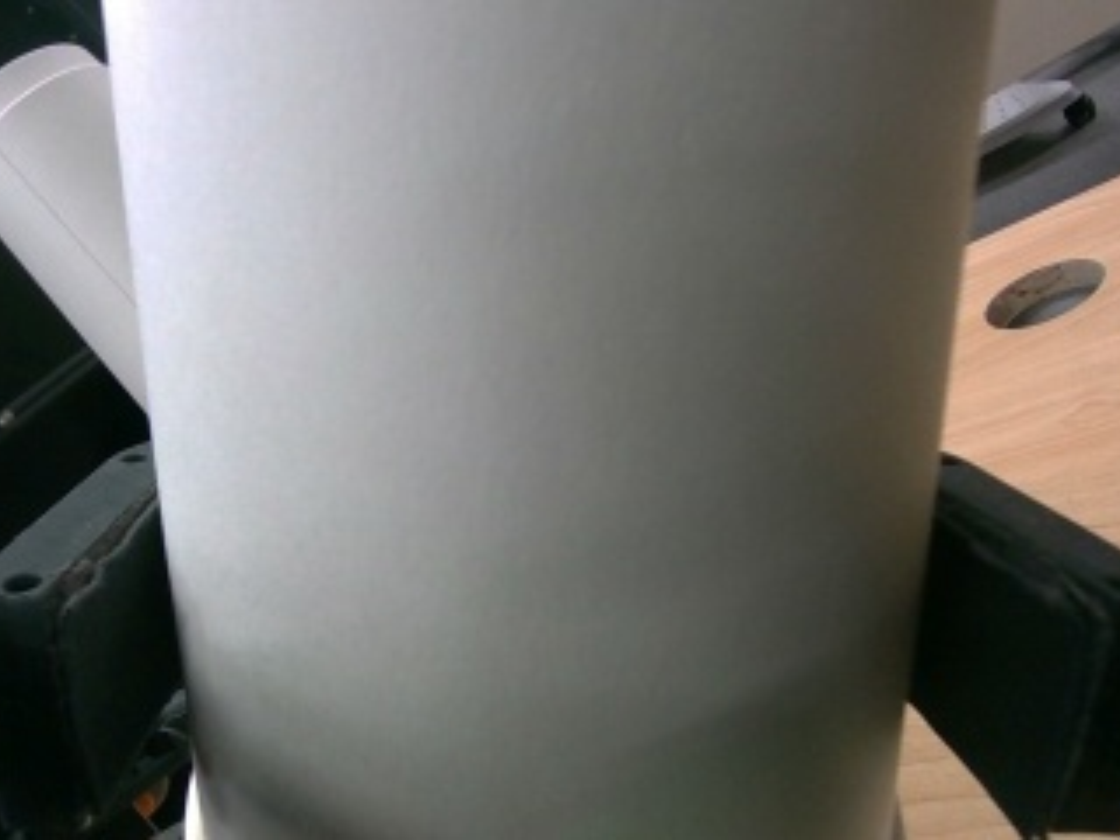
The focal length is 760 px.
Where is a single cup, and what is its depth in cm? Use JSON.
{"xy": [561, 404], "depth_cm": 5.3}
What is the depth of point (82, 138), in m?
0.23
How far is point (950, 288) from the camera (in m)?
0.06
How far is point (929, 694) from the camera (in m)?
0.08
